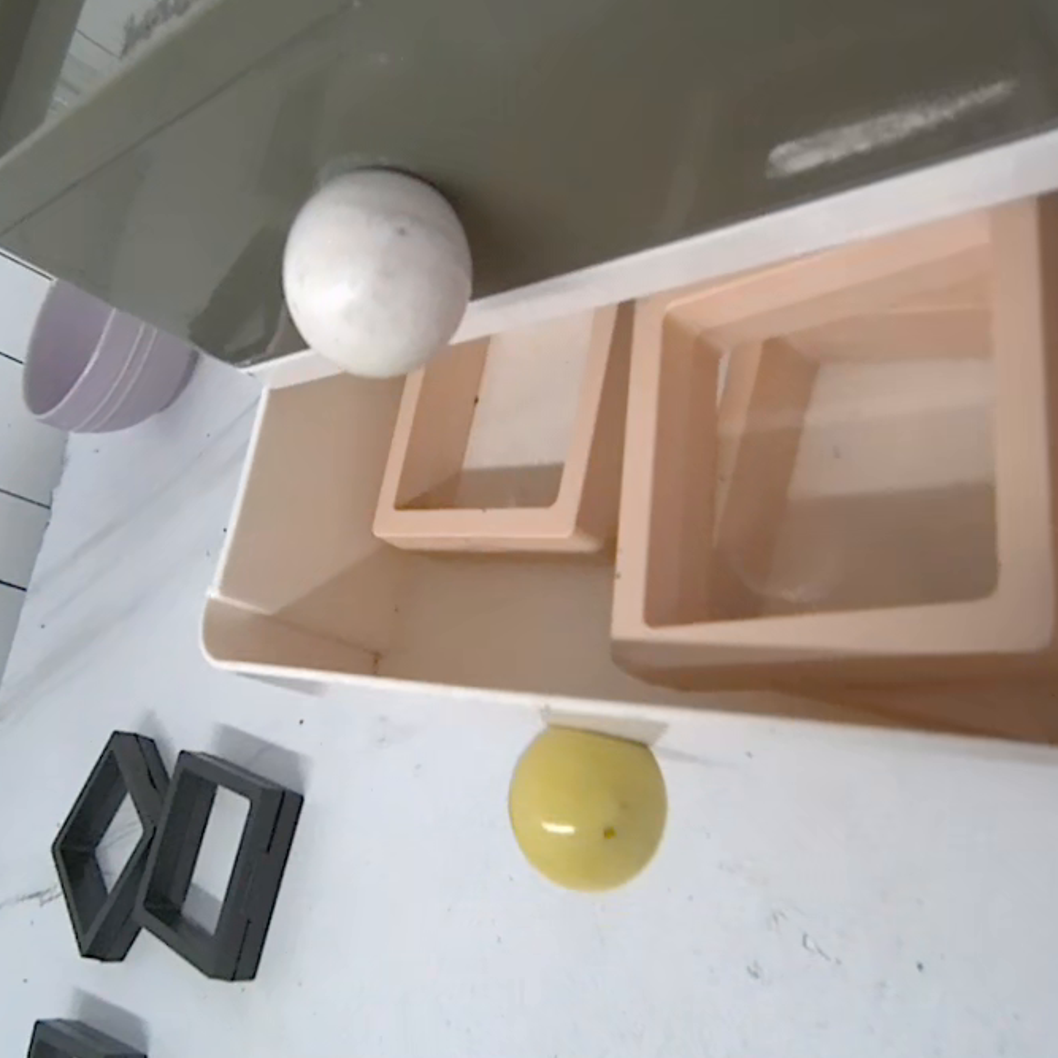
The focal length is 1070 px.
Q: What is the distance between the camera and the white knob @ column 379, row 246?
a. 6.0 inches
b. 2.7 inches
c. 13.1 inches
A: a
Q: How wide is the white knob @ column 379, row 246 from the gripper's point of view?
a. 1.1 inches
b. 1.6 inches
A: a
